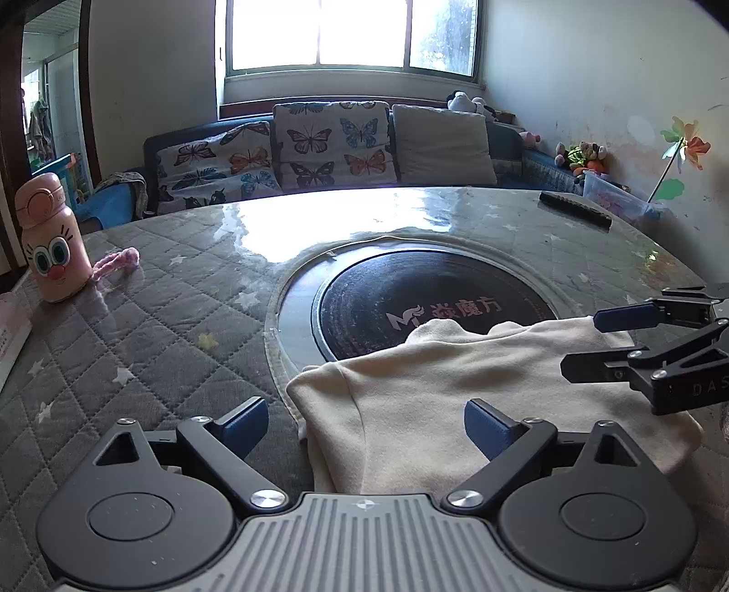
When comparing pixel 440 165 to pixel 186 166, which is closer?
pixel 186 166

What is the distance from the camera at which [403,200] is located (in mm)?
514

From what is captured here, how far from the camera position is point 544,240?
0.432 meters

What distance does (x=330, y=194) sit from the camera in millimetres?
526

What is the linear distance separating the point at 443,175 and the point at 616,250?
4.711 ft

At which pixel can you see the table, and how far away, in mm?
(160,319), 267 mm

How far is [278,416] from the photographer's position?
0.200 meters

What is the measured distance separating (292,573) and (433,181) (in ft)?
6.192

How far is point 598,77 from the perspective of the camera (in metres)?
1.255

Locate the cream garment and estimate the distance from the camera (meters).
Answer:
[456, 387], 0.201 meters

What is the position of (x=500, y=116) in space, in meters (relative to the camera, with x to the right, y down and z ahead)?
(0.991, -1.517, 2.058)

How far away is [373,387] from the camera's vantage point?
0.201 m

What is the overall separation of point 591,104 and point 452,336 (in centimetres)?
217.9

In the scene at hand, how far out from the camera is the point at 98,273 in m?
0.301

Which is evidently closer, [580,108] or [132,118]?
[132,118]

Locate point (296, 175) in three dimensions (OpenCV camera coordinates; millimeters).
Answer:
(-348, -711, 1542)

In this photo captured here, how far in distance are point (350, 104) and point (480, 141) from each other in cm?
79.8

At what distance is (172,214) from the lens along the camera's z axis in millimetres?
467

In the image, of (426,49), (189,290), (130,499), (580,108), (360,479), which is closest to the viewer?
(130,499)
